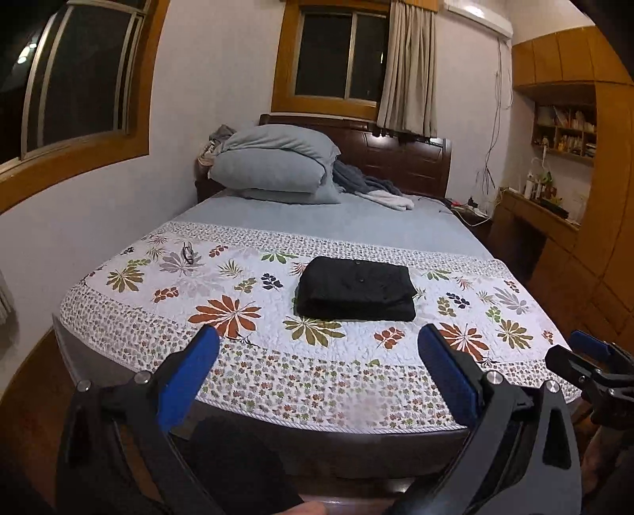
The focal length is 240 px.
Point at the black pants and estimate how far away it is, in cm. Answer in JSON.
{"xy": [355, 288], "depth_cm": 64.2}
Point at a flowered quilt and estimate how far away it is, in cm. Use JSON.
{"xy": [246, 380], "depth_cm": 42.8}
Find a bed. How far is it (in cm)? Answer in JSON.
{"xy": [396, 229], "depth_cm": 123.8}
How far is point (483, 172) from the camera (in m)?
2.039
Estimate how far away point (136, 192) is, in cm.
125.1
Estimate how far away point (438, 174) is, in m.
2.011
